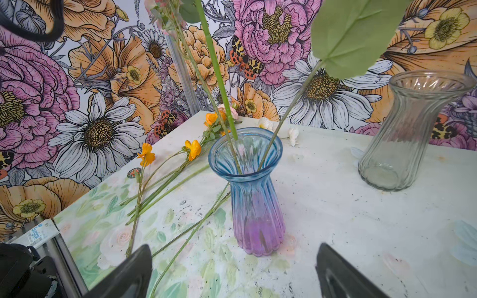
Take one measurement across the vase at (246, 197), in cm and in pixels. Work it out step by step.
True size ≈ 21.7 cm
Endpoints: (244, 128), (248, 253)
Size in pixels = √((248 - 244)² + (253 - 128)²) = 125 px
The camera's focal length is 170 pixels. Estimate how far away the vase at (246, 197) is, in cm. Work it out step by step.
Depth = focal length · true size / size in pixels = 170 · 21.7 / 125 = 29.5 cm
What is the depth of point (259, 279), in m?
0.305
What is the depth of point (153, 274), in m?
0.347
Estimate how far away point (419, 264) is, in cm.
27.7
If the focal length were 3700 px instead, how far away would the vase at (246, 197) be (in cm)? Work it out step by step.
Depth = focal length · true size / size in pixels = 3700 · 21.7 / 125 = 642.3 cm
